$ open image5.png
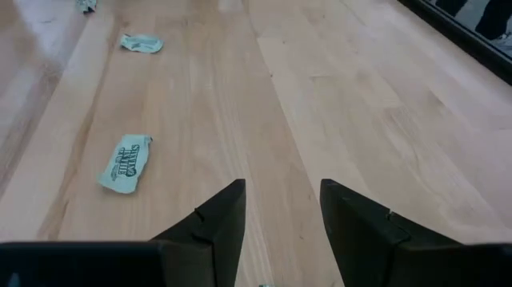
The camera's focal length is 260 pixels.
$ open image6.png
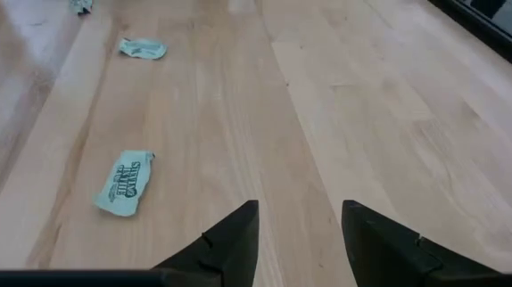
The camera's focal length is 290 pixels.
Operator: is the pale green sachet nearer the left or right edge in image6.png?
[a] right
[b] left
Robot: b
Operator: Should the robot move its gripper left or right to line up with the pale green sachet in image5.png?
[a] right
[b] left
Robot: b
